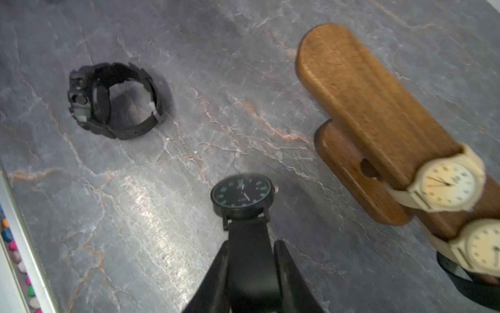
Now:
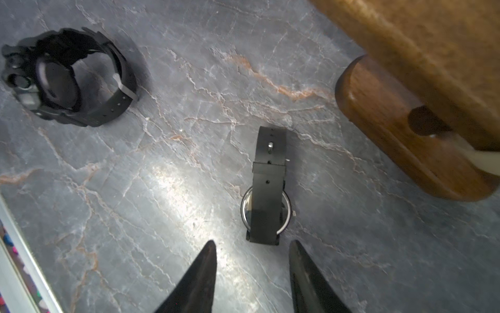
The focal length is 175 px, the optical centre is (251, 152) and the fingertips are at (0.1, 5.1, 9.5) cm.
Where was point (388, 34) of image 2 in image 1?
[345, 116]
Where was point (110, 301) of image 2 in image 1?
[110, 299]
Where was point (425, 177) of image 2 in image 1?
[370, 206]
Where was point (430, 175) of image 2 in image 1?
[373, 205]
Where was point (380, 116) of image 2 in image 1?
[342, 161]
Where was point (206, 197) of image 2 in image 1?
[211, 209]
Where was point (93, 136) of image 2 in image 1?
[116, 147]
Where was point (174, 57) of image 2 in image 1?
[196, 94]
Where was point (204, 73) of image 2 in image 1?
[219, 110]
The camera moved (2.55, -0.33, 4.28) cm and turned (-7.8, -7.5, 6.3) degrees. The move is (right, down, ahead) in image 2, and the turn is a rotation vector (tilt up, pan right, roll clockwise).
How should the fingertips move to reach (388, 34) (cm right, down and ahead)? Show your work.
Match in image 1: (345, 116)
Lens distortion: small, but non-square pixels can throw off triangulation
Depth ≈ 7.6 cm
Right of the camera ≈ 6.0 cm
Down from the camera ≈ -4.8 cm
From the fingertips = (right, down, depth) - fingertips = (6.0, -4.8, 7.6) - (0.1, 5.1, 9.5) = (5.9, -9.9, -1.9) cm
Between the fingers? no
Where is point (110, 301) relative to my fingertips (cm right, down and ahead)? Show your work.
Match in image 1: (110, 299)
Lens distortion: small
Without the rotation = (110, 299) rotated by (7.8, 7.5, -6.3) degrees = (168, 264)
Disparity in x = 168 - 110 = 58 px
Pixels from centre = 168 - 251 = -83 px
Depth = (focal length × move right - pixels from centre × move ahead) / disparity = (175 × 2.55 - (-83) × 4.28) / 58 = (446.25 - (-355.24)) / 58 = 801.49 / 58 = 13.8 cm
Right of the camera ≈ -11.1 cm
Down from the camera ≈ 11.0 cm
From the fingertips = (right, down, depth) - fingertips = (-11.1, 11.0, 13.8) - (0.1, 5.1, 9.5) = (-11.2, 5.9, 4.3) cm
Between the fingers? no
